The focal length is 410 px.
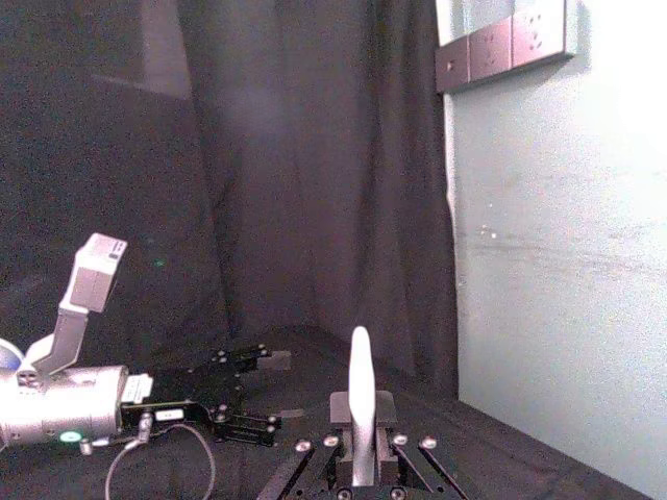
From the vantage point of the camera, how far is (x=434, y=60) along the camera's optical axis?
0.79 meters

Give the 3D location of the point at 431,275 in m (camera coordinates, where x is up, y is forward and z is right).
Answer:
(-0.052, 0.870, 0.210)

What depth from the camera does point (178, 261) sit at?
0.71 metres

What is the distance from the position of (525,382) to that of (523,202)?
1.158 ft

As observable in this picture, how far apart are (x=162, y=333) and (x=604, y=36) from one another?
841 mm

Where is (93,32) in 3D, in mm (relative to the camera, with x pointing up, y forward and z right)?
(339, 631, -372)

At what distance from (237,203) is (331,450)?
66.3 centimetres

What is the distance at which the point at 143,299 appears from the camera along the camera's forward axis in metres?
0.70

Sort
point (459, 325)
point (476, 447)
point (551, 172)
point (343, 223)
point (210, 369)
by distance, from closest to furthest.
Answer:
point (210, 369)
point (476, 447)
point (551, 172)
point (343, 223)
point (459, 325)

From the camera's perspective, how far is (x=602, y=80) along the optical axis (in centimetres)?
60.2

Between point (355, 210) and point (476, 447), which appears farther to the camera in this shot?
point (355, 210)

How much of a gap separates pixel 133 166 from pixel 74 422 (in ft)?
1.54

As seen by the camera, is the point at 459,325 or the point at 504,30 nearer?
the point at 504,30

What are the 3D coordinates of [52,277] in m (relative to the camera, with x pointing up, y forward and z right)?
(-0.042, 0.648, -0.447)

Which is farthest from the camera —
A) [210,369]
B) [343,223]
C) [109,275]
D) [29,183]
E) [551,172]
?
[343,223]

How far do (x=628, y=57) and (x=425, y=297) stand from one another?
1.746 feet

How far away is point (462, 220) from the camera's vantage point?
86.6 cm

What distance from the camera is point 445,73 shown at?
2.569 ft

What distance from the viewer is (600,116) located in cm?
61.2

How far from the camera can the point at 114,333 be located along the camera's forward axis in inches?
27.12

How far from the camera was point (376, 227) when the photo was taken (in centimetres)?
82.7

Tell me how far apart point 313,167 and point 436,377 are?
0.53 m

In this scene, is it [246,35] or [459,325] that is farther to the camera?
[459,325]
